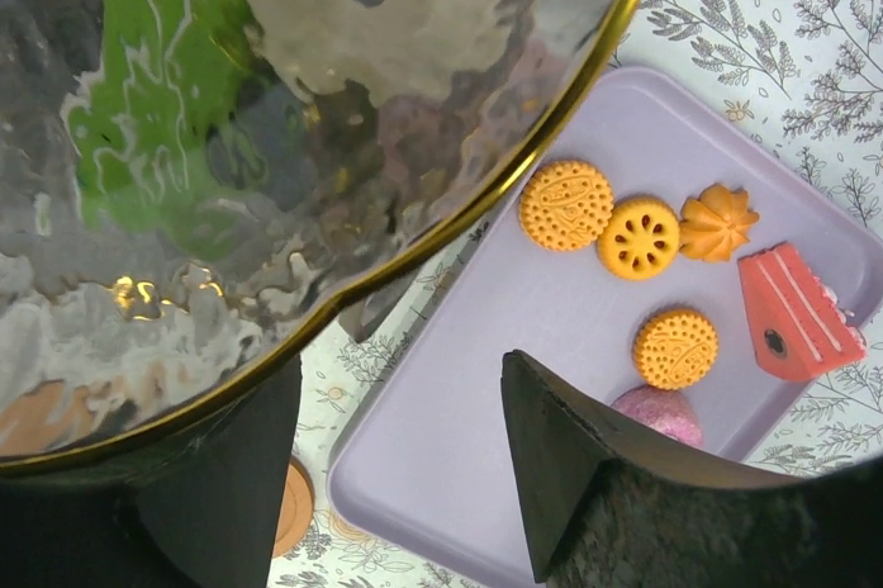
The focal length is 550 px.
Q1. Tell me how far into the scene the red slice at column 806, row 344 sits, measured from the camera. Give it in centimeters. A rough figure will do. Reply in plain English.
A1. The red slice at column 806, row 344 appears at a camera distance of 29 centimeters.

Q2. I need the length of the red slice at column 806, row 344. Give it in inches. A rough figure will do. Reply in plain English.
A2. The maximum extent of the red slice at column 806, row 344 is roughly 3 inches.

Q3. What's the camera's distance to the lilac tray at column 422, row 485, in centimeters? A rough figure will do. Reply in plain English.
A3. From the lens, the lilac tray at column 422, row 485 is about 34 centimeters away.

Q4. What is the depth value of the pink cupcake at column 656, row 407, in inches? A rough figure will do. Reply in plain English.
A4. The estimated depth of the pink cupcake at column 656, row 407 from the camera is 12 inches.

